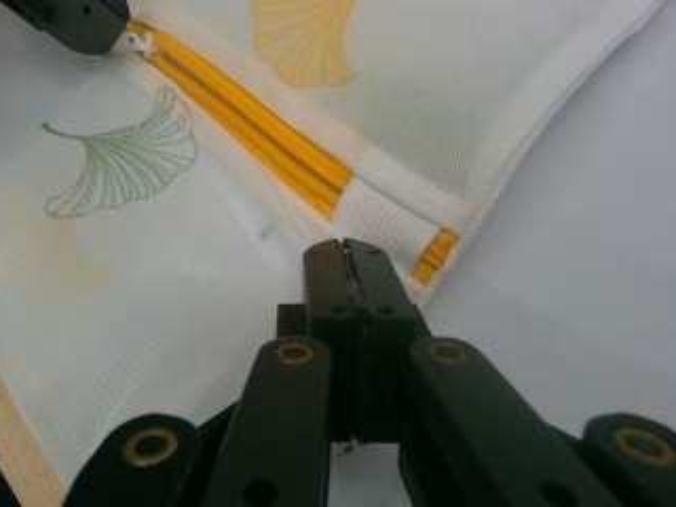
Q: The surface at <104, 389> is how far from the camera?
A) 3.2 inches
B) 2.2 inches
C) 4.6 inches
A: C
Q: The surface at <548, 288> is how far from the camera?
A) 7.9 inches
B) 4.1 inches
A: B
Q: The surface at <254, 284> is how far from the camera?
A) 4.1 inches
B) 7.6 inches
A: A
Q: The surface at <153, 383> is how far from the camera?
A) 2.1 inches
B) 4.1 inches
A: B
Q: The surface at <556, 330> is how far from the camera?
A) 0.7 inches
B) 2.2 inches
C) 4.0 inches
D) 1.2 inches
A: C
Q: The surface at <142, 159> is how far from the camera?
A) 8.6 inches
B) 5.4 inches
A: B
